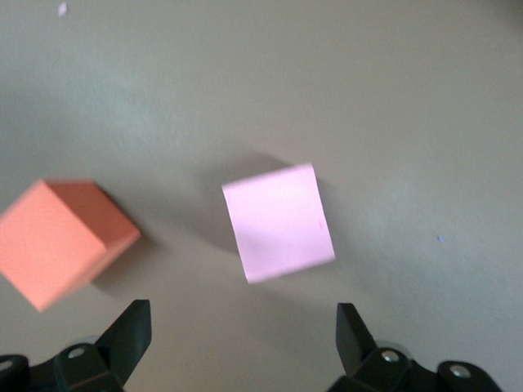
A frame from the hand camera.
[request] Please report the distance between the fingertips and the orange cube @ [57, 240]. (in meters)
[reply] 0.134
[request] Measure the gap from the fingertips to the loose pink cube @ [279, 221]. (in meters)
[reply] 0.066
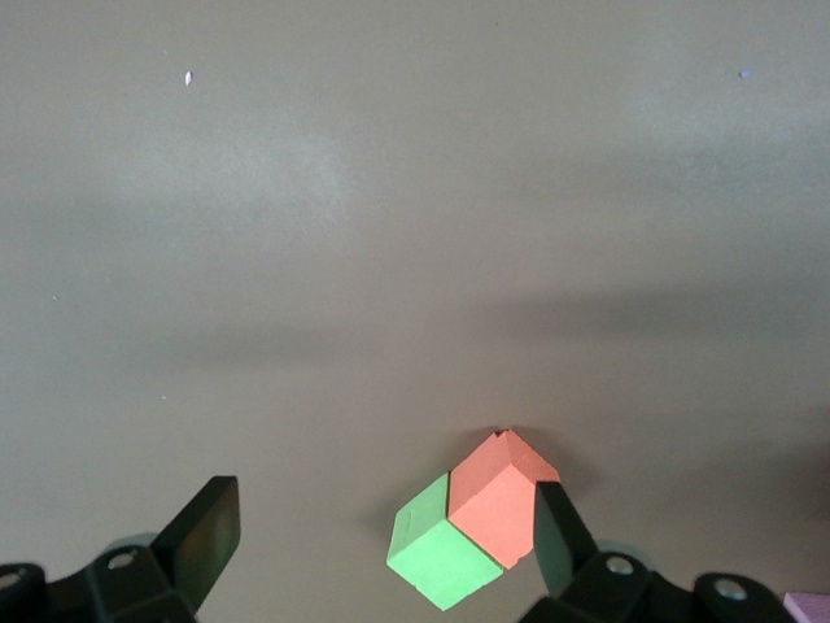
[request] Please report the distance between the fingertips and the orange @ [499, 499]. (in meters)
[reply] 0.197
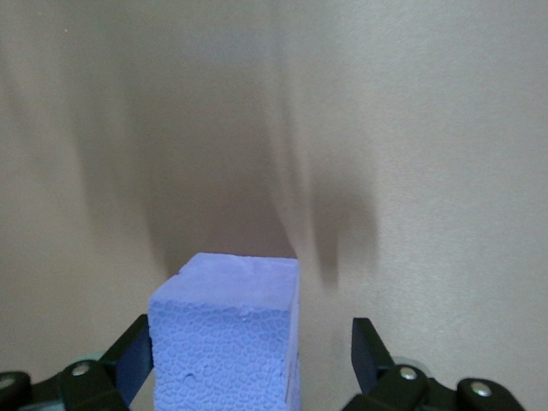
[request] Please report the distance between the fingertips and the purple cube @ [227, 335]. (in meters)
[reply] 0.042
